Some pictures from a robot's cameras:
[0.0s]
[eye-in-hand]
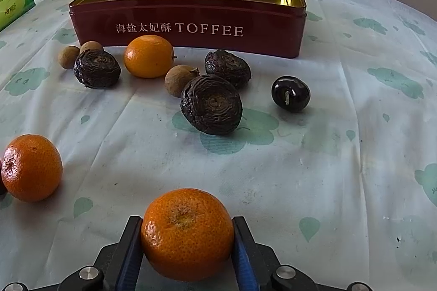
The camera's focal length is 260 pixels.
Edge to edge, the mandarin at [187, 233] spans 3.8 cm.
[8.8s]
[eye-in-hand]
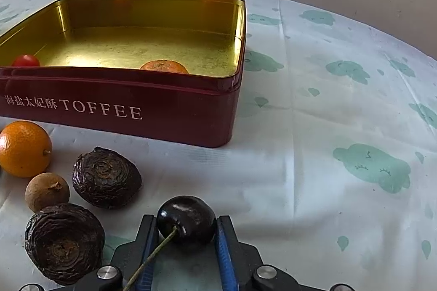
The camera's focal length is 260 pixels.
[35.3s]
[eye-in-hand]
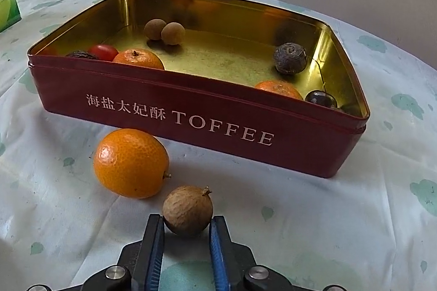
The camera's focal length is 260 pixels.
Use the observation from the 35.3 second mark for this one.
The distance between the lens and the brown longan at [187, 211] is 11.4 cm.
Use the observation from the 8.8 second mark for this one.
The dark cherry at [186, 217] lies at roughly 11.1 cm from the camera.
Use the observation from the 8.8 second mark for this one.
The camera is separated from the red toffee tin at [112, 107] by 15.4 cm.
